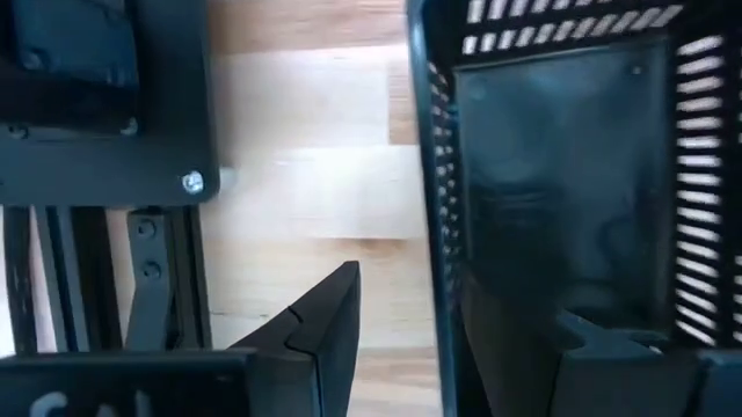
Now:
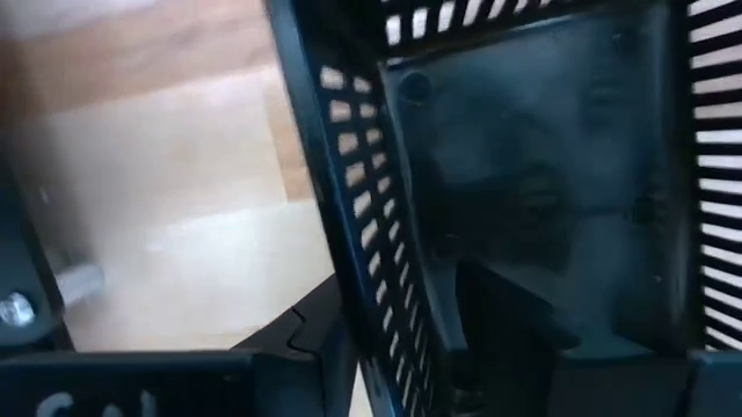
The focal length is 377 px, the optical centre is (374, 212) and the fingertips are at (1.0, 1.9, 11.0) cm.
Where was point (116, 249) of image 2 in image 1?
[252, 160]
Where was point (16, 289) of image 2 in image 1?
[196, 167]
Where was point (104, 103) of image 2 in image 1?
[276, 52]
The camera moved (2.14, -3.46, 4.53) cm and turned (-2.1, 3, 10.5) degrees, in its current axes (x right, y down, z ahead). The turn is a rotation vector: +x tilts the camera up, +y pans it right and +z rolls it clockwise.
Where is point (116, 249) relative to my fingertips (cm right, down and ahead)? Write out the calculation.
Match in image 1: (252, 160)
Lens distortion: small
Corrected for the turn = (252, 160) rotated by (2.1, -3, -10.5) degrees = (220, 170)
Parallax in x = 220 - 116 = 104 px
Pixels from centre = 220 - 374 = -154 px
Depth = (focal length * move right - pixels from centre * move ahead) / parallax = (377 * 2.14 - (-154) * 4.53) / 104 = (806.78 - (-697.62)) / 104 = 1504.4 / 104 = 14.5 cm
Right of the camera = (x - centre x) * depth / focal length = (116 - 374) * 14.5 / 377 = -9.9 cm
Down from the camera = (y - centre y) * depth / focal length = (249 - 212) * 14.5 / 377 = 1.4 cm
Offset = (right, down, depth) - fingertips = (-9.9, 1.4, 14.5) - (1.0, 1.9, 11.0) = (-10.9, -0.5, 3.5) cm
Between the fingers? no
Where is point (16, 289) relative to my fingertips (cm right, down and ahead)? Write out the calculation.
Match in image 1: (196, 167)
Lens distortion: small
Corrected for the turn = (196, 167) rotated by (2.1, -3, -10.5) degrees = (164, 188)
Parallax in x = 164 - 16 = 148 px
Pixels from centre = 164 - 374 = -210 px
Depth = (focal length * move right - pixels from centre * move ahead) / parallax = (377 * 2.14 - (-210) * 4.53) / 148 = (806.78 - (-951.3)) / 148 = 1758.08 / 148 = 11.9 cm
Right of the camera ≈ -11.5 cm
Down from the camera ≈ 2.4 cm
Offset = (right, down, depth) - fingertips = (-11.5, 2.4, 11.9) - (1.0, 1.9, 11.0) = (-12.5, 0.5, 0.9) cm
Between the fingers? no
